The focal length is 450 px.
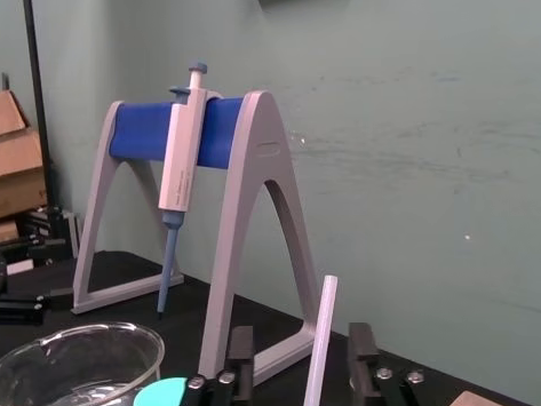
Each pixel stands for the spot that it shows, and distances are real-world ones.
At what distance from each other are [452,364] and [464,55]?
47.6cm

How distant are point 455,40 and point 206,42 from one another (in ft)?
1.885

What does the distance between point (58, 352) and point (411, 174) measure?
0.570 metres

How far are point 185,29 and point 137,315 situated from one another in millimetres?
727

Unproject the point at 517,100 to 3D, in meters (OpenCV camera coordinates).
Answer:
(0.327, -0.136, 0.583)

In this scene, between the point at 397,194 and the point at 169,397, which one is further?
the point at 397,194

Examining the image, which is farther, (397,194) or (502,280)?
(397,194)

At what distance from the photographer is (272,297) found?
98.5 centimetres

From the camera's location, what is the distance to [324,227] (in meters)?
0.858

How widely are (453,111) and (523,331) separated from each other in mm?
326

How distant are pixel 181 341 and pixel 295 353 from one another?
13.8 centimetres

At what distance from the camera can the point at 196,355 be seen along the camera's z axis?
1.595ft

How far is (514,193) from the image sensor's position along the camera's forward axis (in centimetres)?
60.9

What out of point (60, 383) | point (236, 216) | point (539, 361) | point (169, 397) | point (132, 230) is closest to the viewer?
point (169, 397)

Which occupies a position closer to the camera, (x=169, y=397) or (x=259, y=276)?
(x=169, y=397)

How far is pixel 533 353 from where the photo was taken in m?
0.629

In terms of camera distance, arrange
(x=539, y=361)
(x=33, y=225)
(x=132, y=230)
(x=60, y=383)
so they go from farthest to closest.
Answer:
(x=33, y=225) → (x=132, y=230) → (x=539, y=361) → (x=60, y=383)

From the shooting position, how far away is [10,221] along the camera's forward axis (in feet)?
5.639

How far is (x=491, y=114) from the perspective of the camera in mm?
610

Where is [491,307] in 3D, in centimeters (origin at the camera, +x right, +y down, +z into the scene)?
(32.4, 15.2, 66.0)

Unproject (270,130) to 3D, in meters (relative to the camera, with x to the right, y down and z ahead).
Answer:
(0.000, -0.065, 0.406)

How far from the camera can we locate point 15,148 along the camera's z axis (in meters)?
1.651

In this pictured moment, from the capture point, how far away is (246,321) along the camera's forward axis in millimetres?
563
